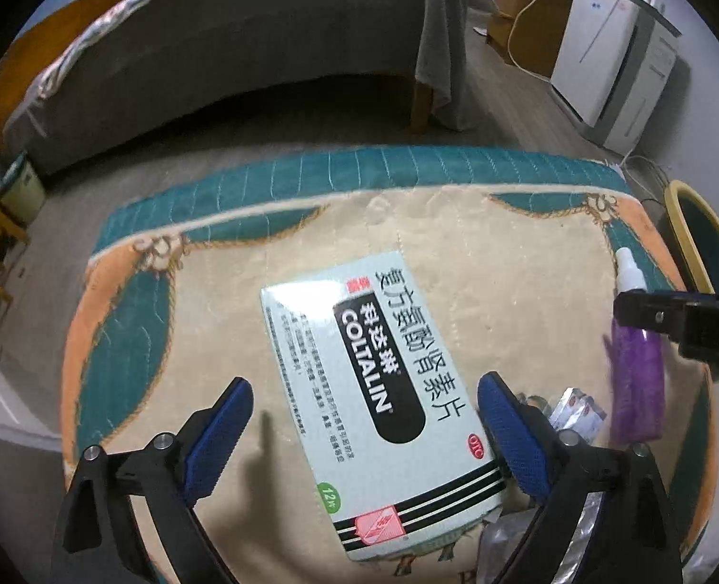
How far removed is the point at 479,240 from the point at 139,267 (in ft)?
0.73

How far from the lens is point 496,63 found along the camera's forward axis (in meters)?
0.95

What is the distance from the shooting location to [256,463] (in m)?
0.11

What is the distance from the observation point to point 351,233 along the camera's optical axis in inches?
6.48

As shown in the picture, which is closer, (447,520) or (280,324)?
(447,520)

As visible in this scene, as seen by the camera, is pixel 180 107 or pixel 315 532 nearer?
pixel 315 532

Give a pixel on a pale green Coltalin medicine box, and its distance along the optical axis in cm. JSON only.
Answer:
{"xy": [375, 403], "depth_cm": 10.9}

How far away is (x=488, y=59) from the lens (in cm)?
96.9

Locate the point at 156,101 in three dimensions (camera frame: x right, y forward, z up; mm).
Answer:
(-541, 511, 509)

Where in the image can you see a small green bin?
(21, 184)

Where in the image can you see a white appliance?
(614, 55)

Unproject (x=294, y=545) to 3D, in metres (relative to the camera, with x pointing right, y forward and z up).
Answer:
(-0.031, 0.094, -0.116)

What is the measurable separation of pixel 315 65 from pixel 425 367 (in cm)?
61.1

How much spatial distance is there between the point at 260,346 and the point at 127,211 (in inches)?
7.05

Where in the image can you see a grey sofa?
(199, 70)

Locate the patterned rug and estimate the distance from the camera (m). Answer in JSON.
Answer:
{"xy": [318, 232], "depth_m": 0.165}

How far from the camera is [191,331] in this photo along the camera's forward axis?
0.470 ft

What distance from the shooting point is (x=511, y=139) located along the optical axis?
0.60 metres

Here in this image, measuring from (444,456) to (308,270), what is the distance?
11.4cm

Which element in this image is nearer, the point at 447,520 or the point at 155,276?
the point at 447,520

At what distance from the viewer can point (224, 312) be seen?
14.8cm

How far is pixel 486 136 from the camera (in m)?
0.60
